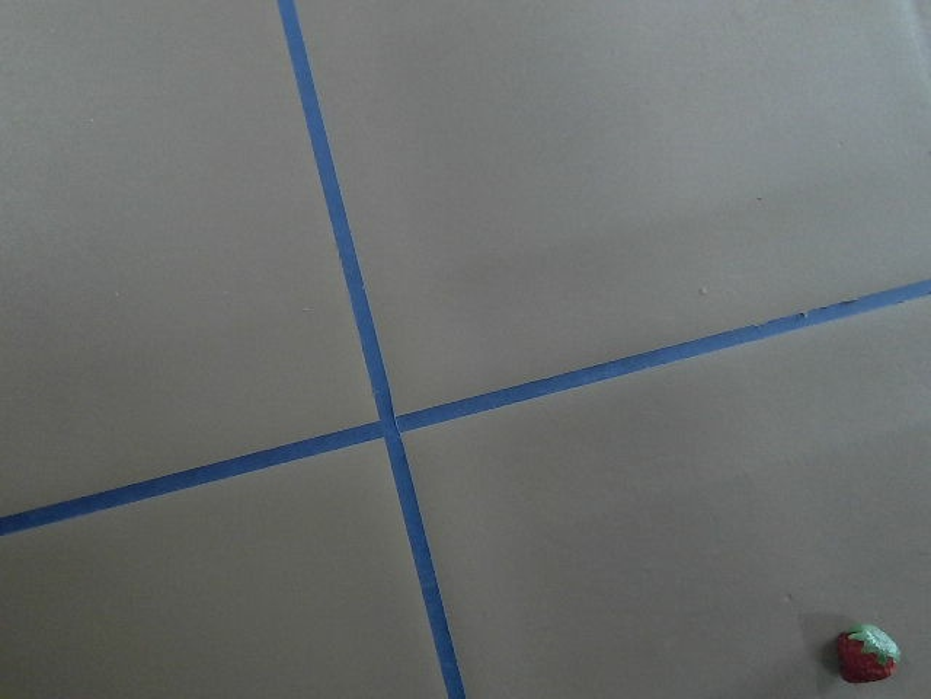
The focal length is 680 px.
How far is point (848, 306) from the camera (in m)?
0.429
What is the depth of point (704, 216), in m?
0.427
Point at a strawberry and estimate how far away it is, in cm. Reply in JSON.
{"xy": [867, 654], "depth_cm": 38.3}
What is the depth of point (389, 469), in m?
0.396
